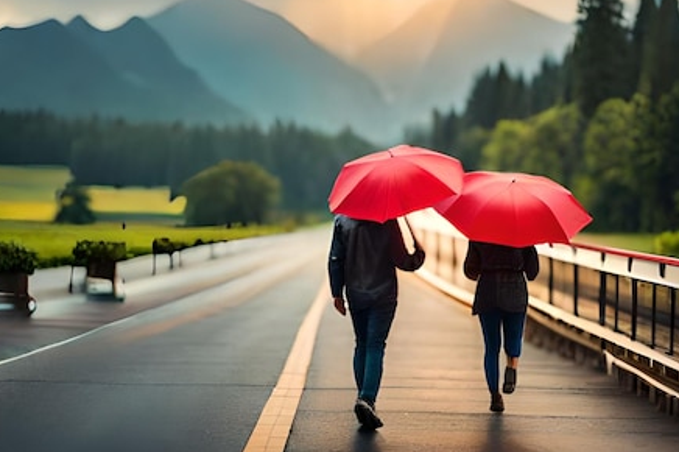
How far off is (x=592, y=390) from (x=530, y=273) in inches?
101

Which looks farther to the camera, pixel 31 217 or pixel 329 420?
pixel 31 217

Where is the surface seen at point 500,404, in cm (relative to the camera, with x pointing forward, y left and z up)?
(1208, -138, -153)

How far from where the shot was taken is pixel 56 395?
41.9ft

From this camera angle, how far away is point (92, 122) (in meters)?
68.2

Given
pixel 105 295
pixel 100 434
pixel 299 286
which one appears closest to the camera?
pixel 100 434

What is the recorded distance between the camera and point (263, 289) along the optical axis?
126 ft

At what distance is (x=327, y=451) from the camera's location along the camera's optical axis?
32.3ft

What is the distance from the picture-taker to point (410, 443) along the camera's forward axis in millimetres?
10257

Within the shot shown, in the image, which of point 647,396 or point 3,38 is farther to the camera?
point 3,38

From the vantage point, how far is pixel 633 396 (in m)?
13.6

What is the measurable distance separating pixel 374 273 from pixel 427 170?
0.91 meters

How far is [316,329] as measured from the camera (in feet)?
73.6

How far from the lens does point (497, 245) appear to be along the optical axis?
38.9 feet

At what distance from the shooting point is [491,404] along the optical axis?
12.1m

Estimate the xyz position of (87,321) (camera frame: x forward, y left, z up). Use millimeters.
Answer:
(23512, 4239, -1615)

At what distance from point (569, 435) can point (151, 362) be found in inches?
264

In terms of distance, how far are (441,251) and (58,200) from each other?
15949 mm

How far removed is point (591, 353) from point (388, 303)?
6177mm

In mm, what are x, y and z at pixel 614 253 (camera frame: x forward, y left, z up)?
(15042, -2935, -291)

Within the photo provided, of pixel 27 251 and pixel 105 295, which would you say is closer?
pixel 27 251

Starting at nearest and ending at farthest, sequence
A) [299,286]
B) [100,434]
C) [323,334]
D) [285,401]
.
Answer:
1. [100,434]
2. [285,401]
3. [323,334]
4. [299,286]

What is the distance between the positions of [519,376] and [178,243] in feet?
106
